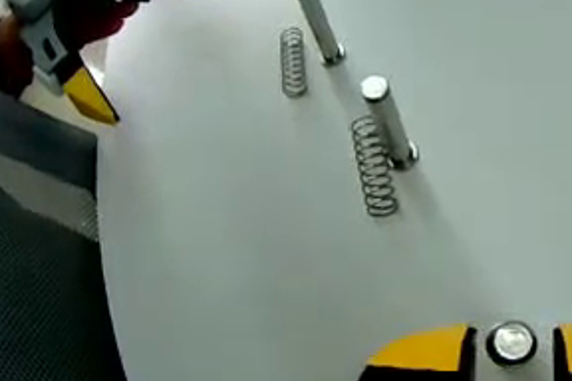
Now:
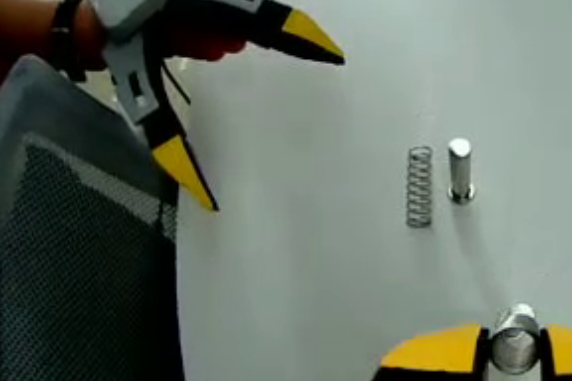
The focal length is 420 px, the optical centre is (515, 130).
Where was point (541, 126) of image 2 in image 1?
out of view
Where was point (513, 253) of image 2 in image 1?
[394, 86]
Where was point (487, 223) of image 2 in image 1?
[364, 70]
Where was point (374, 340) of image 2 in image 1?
[273, 212]
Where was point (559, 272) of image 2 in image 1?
[445, 90]
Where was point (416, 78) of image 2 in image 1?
out of view
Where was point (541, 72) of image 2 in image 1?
out of view
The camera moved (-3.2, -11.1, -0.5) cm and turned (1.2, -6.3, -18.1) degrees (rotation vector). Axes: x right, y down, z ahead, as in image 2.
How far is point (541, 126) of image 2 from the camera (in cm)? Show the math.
Match in image 1: out of view, so can't triangulate
Depth by eye ≈ 29.8 cm
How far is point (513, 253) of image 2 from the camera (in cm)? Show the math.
Match in image 1: (394, 86)
Lens distortion: small
Without the rotation = (394, 86) rotated by (-1.2, 6.3, 18.1) degrees = (460, 68)
Shift in y = 68 - 253 = -185 px
Pixels from centre = 68 - 130 = -62 px
Depth = (focal length · move down - pixels from centre · move ahead) / shift = (420 · (-11.1) - (-62) · (-0.5)) / (-185) = (-4662 - 31) / (-185) = -4693 / (-185) = 25.4 cm
